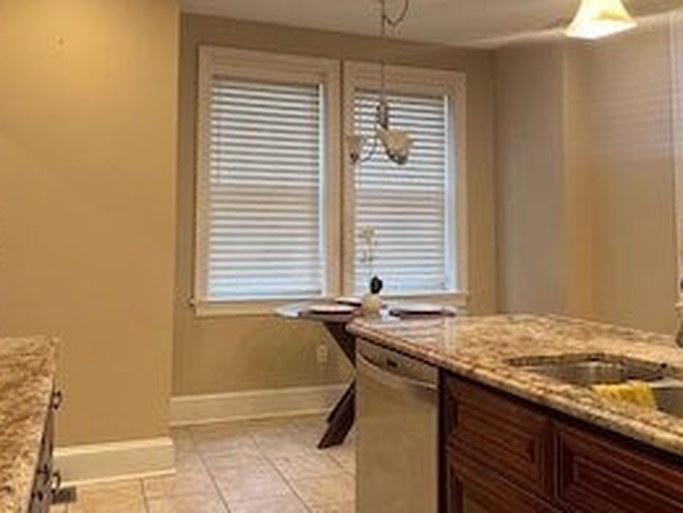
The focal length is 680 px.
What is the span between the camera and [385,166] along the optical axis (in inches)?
200

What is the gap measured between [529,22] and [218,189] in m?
2.44

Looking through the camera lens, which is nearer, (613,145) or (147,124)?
(147,124)

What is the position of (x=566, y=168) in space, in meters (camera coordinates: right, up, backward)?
(1.58, 0.64, -4.74)

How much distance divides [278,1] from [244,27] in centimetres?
49

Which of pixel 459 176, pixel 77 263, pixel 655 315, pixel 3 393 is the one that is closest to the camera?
pixel 3 393

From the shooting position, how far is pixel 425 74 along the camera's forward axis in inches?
203

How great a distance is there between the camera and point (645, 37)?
426 cm

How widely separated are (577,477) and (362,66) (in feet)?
12.9

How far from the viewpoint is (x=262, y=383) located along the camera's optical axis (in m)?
4.76

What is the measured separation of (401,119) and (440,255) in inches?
43.4

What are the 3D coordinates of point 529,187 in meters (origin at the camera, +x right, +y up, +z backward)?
(1.41, 0.55, -5.08)

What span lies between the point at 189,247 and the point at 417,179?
5.96 feet

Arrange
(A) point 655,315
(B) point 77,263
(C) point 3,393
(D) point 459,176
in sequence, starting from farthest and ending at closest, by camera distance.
1. (D) point 459,176
2. (A) point 655,315
3. (B) point 77,263
4. (C) point 3,393

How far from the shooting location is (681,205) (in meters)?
4.14

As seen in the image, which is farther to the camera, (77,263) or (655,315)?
(655,315)

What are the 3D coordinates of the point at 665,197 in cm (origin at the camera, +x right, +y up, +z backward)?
(203, 39, -424)

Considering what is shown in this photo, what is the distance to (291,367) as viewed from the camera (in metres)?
4.83

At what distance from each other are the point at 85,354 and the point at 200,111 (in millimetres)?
1825

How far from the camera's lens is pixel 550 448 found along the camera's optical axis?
1.57 metres

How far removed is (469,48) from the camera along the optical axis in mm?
5285

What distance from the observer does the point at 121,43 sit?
3362 mm
